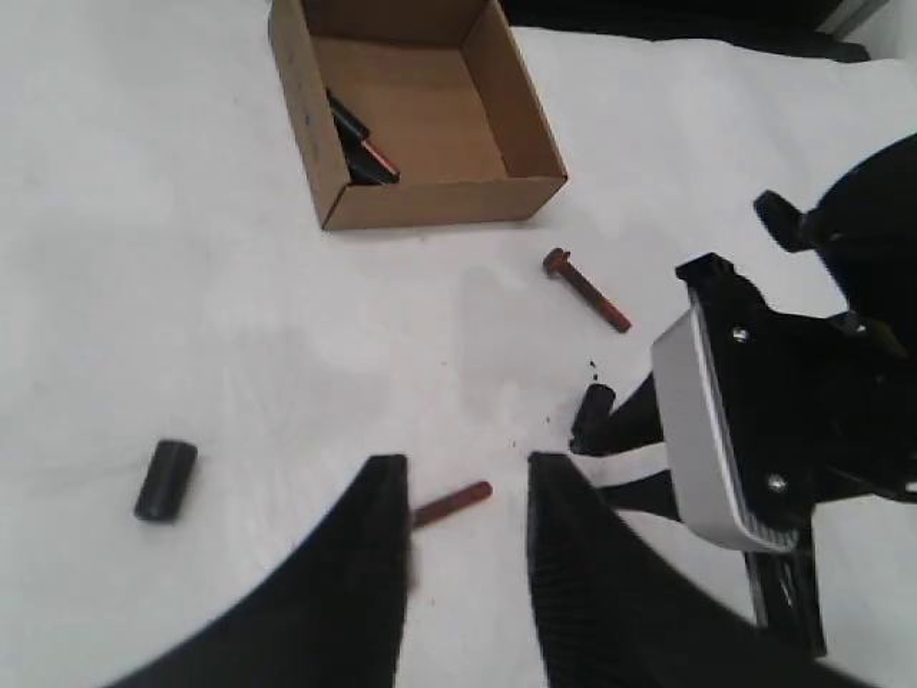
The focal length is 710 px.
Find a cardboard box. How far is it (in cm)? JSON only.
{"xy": [437, 199], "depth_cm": 41.3}
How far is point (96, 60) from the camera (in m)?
0.395
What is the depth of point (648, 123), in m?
0.583
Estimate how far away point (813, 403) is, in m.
0.221
